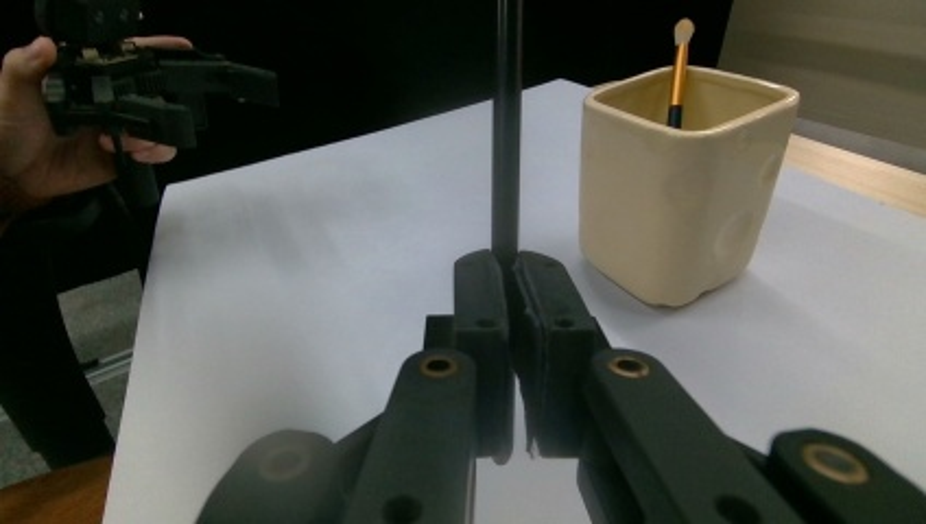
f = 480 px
the cup measured width: 9.9 cm.
